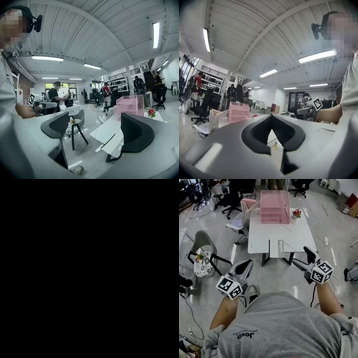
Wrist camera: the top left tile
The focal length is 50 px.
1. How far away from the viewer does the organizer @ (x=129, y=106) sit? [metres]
Approximately 0.467 m.
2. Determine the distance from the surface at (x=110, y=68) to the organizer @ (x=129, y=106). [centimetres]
I'd say 411.9 cm.
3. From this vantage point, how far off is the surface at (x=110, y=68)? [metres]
It's roughly 3.899 m from the lens.
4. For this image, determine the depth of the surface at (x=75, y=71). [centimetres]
Maybe 399.6 cm.
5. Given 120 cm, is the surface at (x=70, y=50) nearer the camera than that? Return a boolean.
false
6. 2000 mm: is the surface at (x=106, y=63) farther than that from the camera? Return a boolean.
true
